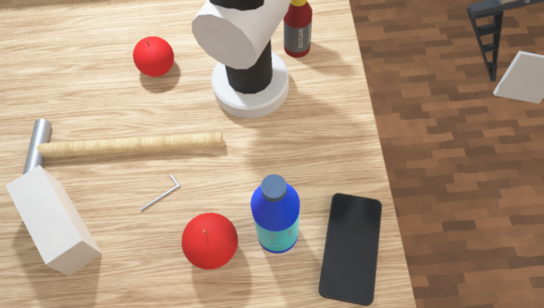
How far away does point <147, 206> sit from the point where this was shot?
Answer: I'd say 69.2 centimetres.
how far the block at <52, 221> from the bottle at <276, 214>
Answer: Looks like 32.5 centimetres.
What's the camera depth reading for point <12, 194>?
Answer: About 63.5 centimetres from the camera.
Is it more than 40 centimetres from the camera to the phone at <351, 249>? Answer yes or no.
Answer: yes
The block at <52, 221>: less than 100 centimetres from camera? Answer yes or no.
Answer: yes
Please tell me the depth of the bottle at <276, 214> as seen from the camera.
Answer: Maybe 52.8 centimetres.
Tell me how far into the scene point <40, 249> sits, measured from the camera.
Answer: The camera is 59.5 centimetres from point <40, 249>.
